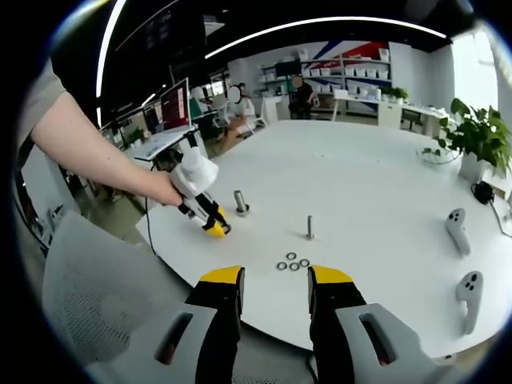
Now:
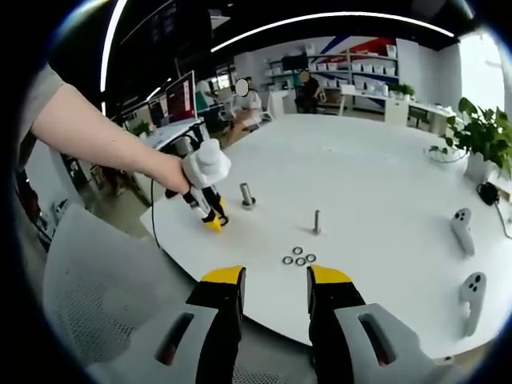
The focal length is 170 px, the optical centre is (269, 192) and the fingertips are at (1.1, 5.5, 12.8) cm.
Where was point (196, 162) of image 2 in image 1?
[181, 172]
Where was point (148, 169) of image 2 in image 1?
[140, 186]
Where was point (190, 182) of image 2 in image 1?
[181, 194]
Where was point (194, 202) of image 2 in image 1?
[190, 212]
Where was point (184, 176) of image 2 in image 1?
[174, 188]
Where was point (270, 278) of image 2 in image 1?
[266, 282]
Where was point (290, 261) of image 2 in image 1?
[284, 266]
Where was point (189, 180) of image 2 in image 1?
[179, 191]
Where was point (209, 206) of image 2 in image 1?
[206, 214]
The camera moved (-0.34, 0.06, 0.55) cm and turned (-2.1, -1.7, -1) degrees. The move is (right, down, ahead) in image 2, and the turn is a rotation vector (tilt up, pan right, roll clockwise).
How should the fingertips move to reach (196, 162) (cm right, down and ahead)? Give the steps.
Same point in image 1: (181, 172)
Lens distortion: small
With the camera's turn undone = (181, 172) rotated by (2.1, 1.7, 1) degrees = (187, 165)
Parallax in x = 187 − 196 = -9 px, too small to triangulate
Depth by eye ≈ 26.5 cm
Right of the camera ≈ -12.4 cm
Down from the camera ≈ -5.2 cm
Offset = (right, down, depth) − fingertips = (-12.4, -5.2, 26.5) − (1.1, 5.5, 12.8) = (-13.5, -10.7, 13.7) cm
Between the fingers? no
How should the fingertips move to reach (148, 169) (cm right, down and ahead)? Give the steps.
Same point in image 1: (140, 186)
Lens distortion: too large to triangulate
Depth by eye ≈ 23.2 cm
Right of the camera ≈ -20.6 cm
Down from the camera ≈ -4.0 cm
Offset = (right, down, depth) − fingertips = (-20.6, -4.0, 23.2) − (1.1, 5.5, 12.8) = (-21.7, -9.5, 10.4) cm
Between the fingers? no
